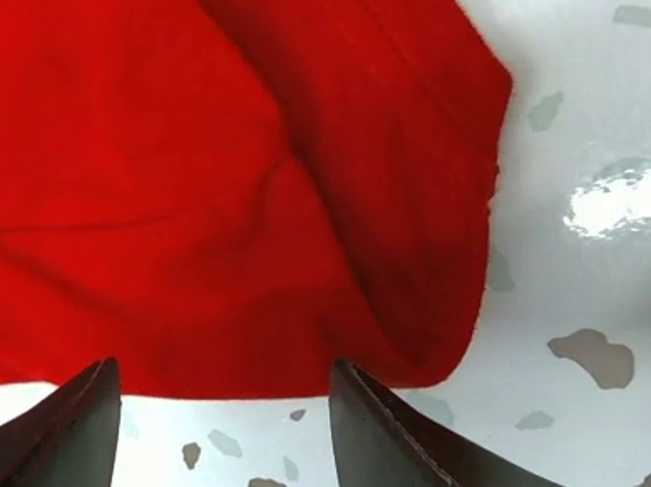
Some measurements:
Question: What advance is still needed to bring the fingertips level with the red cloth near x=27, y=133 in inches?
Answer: 2.7 inches

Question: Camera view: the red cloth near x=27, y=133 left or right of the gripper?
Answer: left

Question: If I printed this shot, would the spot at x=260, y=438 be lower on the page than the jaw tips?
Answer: yes

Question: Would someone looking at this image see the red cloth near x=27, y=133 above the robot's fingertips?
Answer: yes

